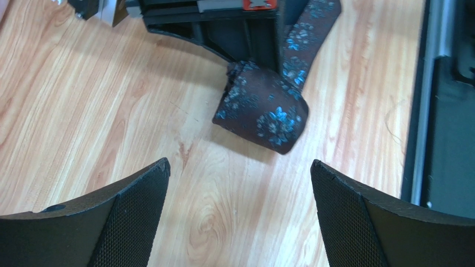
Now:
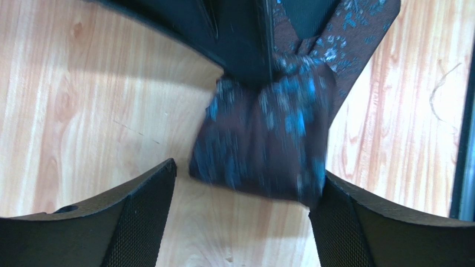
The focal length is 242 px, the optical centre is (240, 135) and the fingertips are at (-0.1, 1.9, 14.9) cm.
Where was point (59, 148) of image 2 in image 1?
[129, 114]
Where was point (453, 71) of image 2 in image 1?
[400, 104]
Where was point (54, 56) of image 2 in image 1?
[140, 57]
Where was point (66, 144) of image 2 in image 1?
[134, 112]
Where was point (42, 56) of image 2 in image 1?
[132, 56]
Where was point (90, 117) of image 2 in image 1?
[155, 97]
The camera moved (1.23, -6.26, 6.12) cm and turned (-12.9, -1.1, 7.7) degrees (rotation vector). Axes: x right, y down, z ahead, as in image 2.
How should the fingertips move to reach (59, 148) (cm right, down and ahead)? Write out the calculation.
Same point in image 1: (129, 114)
Lens distortion: small
With the camera's turn undone = (129, 114) rotated by (12.9, 1.1, -7.7) degrees = (125, 73)
Disparity in y = 73 − 148 = -75 px
Pixels from centre = 73 − 135 = -62 px
Depth = (focal length × move down − pixels from centre × move ahead) ÷ disparity = (242 × (-6.26) − (-62) × 6.12) ÷ (-75) = (-1514.92 − (-379.44)) ÷ (-75) = -1135.48 ÷ (-75) = 15.1 cm
Right of the camera ≈ -11.5 cm
Down from the camera ≈ 0.8 cm
From the fingertips = (right, down, depth) − fingertips = (-11.5, 0.8, 15.1) − (-0.1, 1.9, 14.9) = (-11.4, -1.1, 0.2) cm
If I closed now, would that point be between the fingertips? no
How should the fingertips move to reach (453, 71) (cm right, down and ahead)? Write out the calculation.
Same point in image 1: (400, 104)
Lens distortion: small
With the camera's turn undone = (400, 104) rotated by (12.9, 1.1, -7.7) degrees = (408, 21)
Disparity in y = 21 − 71 = -50 px
Pixels from centre = 21 − 135 = -114 px
Depth = (focal length × move down − pixels from centre × move ahead) ÷ disparity = (242 × (-6.26) − (-114) × 6.12) ÷ (-50) = (-1514.92 − (-697.68)) ÷ (-50) = -817.24 ÷ (-50) = 16.3 cm
Right of the camera ≈ 14.6 cm
Down from the camera ≈ -4.4 cm
From the fingertips = (right, down, depth) − fingertips = (14.6, -4.4, 16.3) − (-0.1, 1.9, 14.9) = (14.7, -6.3, 1.4) cm
If I closed now, would that point be between the fingertips? no
